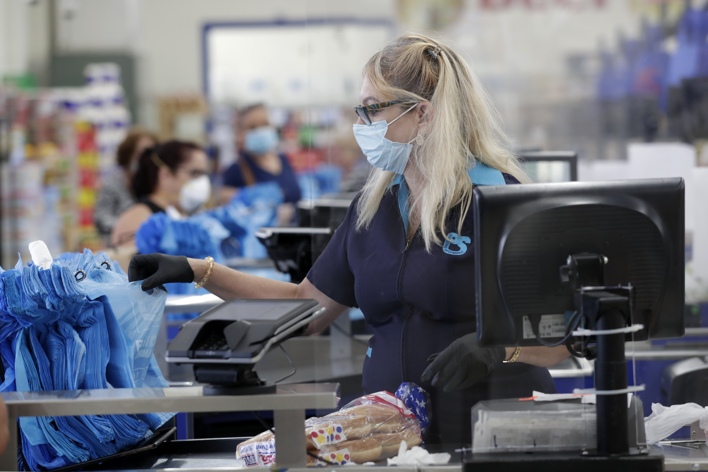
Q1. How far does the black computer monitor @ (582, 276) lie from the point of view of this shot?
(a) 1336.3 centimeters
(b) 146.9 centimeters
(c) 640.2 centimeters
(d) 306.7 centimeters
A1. b

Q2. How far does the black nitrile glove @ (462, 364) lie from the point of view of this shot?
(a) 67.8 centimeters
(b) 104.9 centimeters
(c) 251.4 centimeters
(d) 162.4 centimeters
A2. d

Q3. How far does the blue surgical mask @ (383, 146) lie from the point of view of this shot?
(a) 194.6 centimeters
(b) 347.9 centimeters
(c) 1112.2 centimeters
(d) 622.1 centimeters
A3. a

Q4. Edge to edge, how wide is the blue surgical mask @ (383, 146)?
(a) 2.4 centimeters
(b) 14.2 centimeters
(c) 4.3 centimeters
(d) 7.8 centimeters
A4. b

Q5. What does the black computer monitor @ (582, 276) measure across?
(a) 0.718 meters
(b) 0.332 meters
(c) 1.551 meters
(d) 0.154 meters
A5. b

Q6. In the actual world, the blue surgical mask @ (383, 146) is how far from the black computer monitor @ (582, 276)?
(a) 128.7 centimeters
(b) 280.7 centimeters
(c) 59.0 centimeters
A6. c

